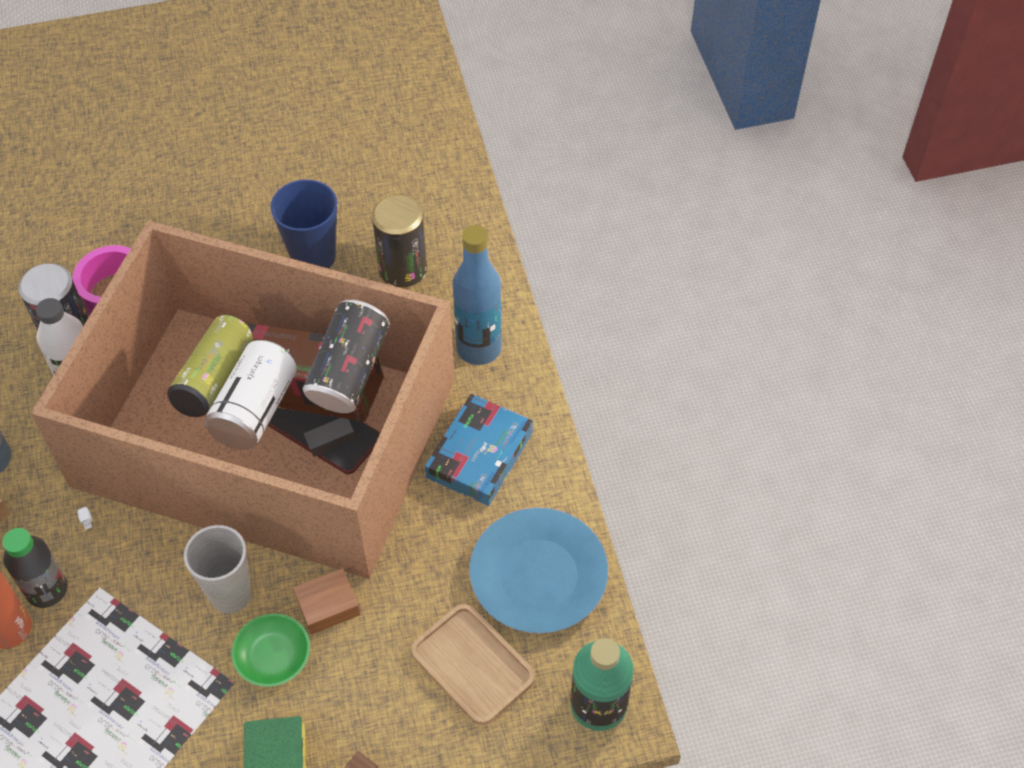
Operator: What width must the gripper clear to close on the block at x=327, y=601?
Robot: roughly 0.06 m
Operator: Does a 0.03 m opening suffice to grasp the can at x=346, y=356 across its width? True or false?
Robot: false
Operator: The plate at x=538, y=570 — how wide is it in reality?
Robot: roughly 0.16 m
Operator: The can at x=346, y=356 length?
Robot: roughly 0.13 m
